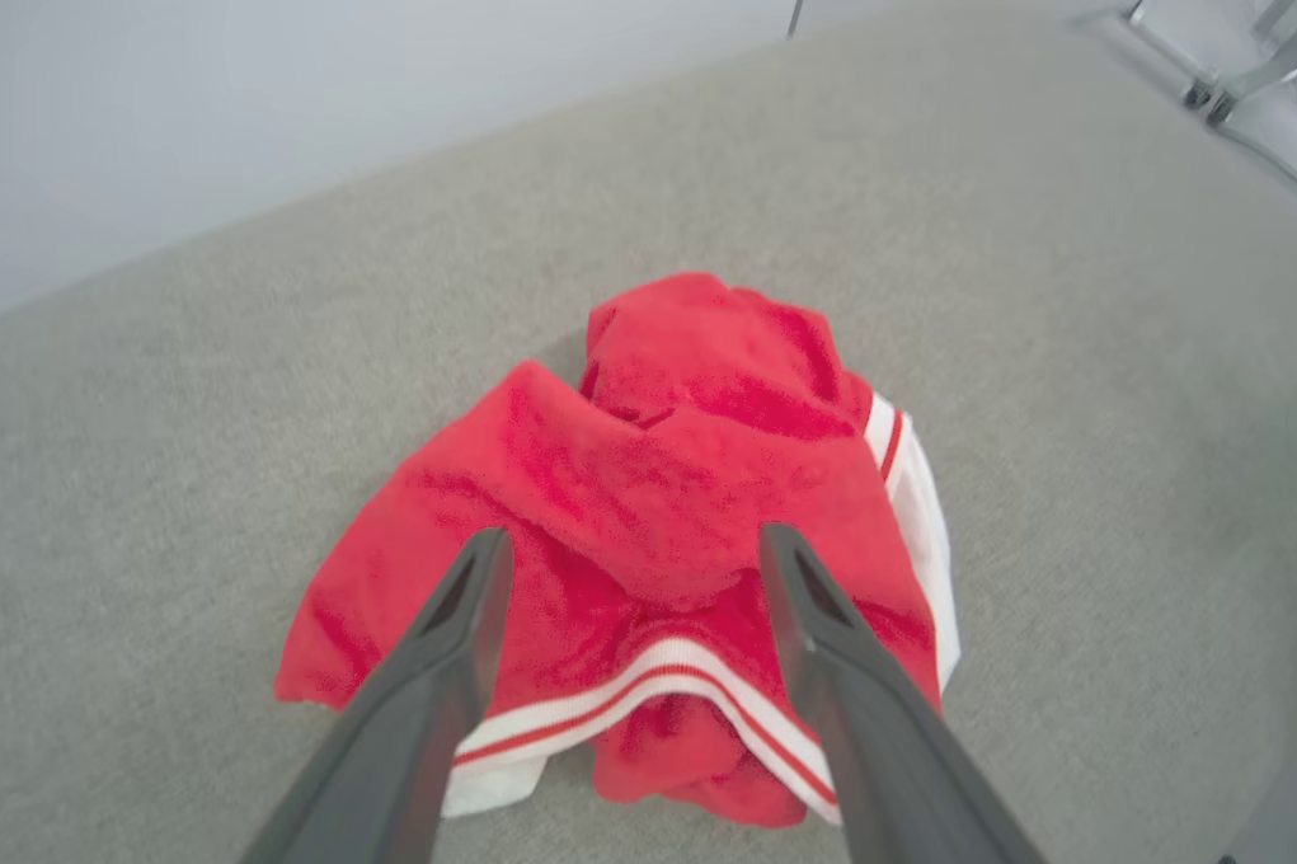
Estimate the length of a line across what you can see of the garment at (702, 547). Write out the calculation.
Real size ≈ 20.1 cm
Opposite edges: (469, 811), (856, 376)
Size in the image = √((856 - 469)² + (811 - 376)²) = 582 px
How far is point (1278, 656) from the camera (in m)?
0.269
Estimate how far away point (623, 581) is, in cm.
17.8
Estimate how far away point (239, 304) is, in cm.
28.1
